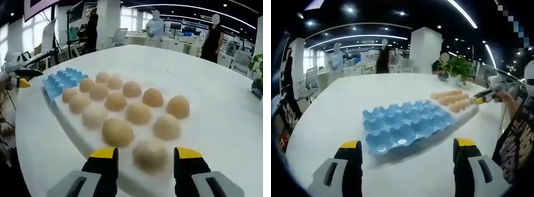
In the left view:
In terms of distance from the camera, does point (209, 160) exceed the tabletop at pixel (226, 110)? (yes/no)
No
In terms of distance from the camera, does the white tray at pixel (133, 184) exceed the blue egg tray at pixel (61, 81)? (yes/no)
No
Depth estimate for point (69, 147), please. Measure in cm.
15.7
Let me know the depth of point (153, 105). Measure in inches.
7.9
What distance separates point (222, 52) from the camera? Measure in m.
1.825
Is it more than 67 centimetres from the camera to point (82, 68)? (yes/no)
No
